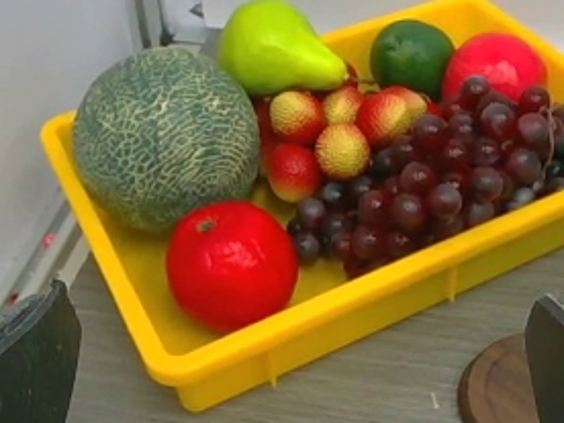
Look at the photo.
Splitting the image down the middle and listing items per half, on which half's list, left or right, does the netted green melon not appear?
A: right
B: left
A

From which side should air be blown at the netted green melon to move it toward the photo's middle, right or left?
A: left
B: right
A

